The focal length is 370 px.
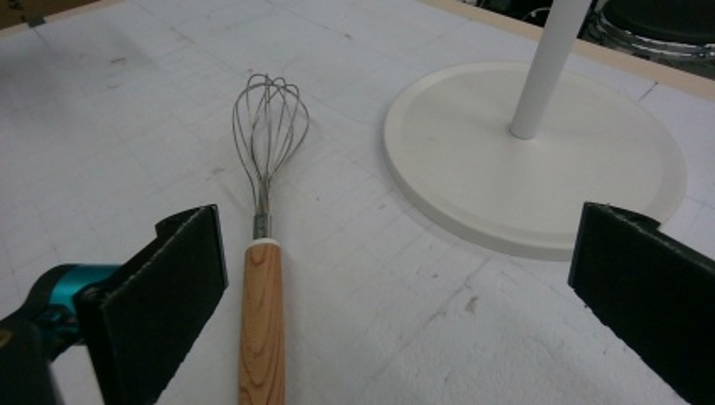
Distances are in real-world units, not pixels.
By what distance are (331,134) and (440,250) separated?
13.4 cm

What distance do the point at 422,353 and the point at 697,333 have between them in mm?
131

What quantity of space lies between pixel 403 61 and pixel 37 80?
379 mm

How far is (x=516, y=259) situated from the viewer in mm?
212

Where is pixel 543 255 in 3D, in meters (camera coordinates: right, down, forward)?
(0.106, 0.031, 0.208)

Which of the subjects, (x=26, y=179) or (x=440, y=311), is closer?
(x=440, y=311)

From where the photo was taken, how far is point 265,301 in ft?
0.596

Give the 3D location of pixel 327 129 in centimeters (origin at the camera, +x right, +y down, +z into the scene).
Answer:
(-2.4, -6.0, 30.1)

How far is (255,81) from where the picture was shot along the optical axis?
356 mm

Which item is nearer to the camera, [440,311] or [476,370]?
[476,370]

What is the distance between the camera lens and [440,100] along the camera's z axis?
30.1cm

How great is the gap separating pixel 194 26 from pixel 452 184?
1.284ft

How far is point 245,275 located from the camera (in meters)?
0.196

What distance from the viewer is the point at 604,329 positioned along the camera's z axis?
18.2cm

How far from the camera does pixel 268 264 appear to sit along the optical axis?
19.6cm

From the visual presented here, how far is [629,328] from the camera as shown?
0.247 feet

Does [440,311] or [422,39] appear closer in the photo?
[440,311]

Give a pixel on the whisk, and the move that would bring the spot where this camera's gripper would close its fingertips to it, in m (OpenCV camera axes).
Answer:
(262, 279), offset (-0.058, 0.033, 0.077)
